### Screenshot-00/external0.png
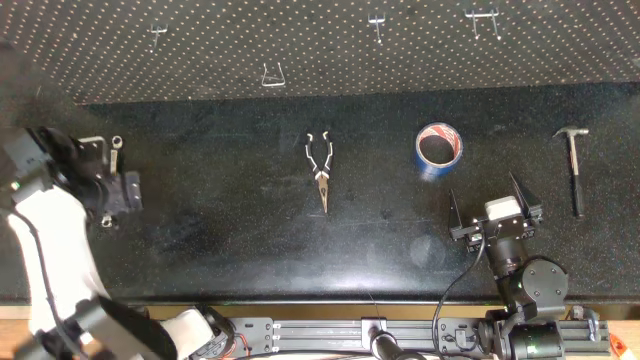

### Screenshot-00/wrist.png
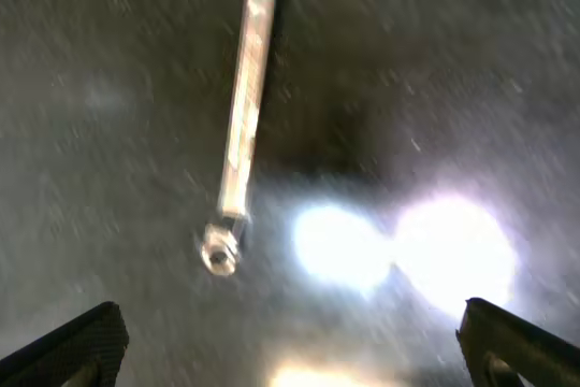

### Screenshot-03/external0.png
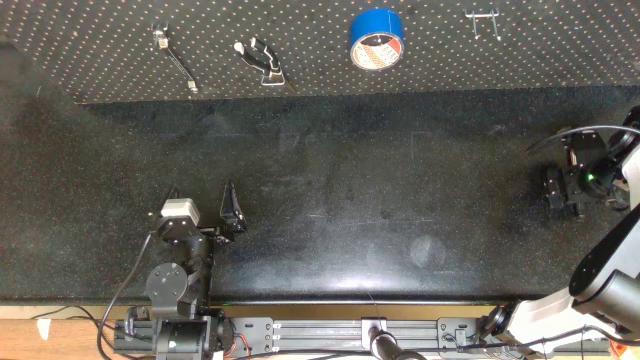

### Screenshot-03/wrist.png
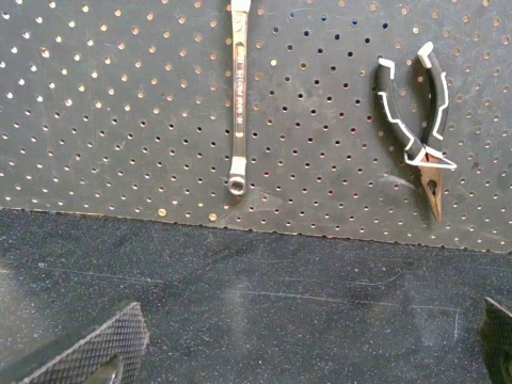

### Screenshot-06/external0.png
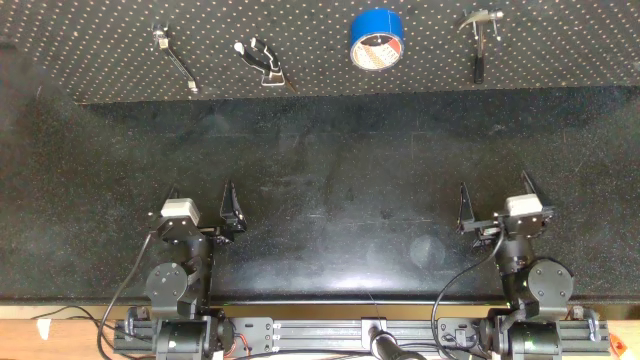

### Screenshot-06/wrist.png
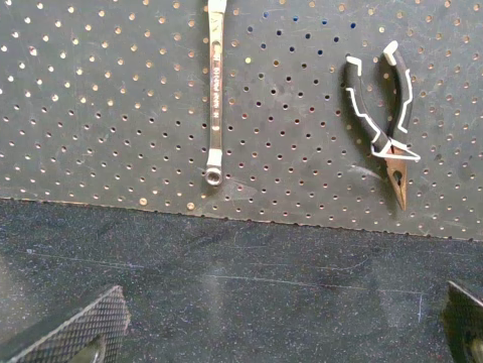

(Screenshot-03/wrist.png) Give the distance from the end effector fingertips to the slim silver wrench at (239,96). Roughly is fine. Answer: About 24 cm.
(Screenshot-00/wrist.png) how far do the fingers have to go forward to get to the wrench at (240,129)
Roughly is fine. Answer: It's 11 cm.
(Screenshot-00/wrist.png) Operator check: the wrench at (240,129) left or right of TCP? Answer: Left!
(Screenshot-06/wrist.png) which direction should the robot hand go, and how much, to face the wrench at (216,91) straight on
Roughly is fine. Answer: Needs 7 cm left and 2 cm up to point at the wrench at (216,91).
